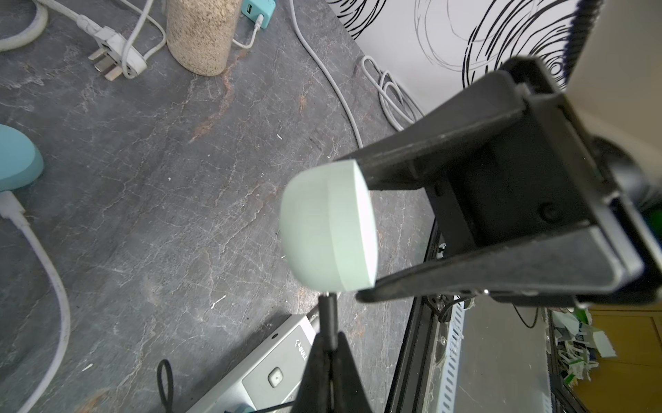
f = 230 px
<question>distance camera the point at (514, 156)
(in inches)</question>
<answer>I'd say 3.7 inches.</answer>
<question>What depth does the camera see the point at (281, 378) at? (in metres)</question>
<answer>I'd estimate 0.207 metres.</answer>
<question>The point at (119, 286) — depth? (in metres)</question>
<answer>Around 0.188 metres.</answer>
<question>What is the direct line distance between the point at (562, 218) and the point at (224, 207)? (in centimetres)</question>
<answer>Roughly 26.1 centimetres in a straight line.</answer>
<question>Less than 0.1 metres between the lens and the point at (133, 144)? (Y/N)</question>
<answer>N</answer>
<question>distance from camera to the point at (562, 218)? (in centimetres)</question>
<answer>The camera is 8.4 centimetres from the point at (562, 218).</answer>
